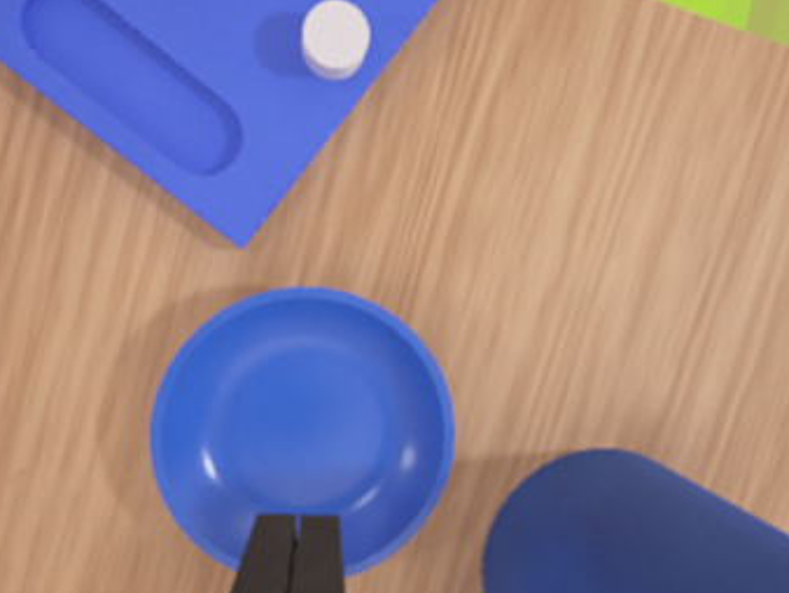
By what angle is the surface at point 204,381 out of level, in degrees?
38 degrees
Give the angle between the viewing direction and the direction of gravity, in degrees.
9 degrees
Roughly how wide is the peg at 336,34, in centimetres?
1.7 centimetres
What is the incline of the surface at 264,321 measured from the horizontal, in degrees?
44 degrees
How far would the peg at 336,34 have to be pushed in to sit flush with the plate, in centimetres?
1.2 centimetres
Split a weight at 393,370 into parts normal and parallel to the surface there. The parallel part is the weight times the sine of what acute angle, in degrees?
37 degrees
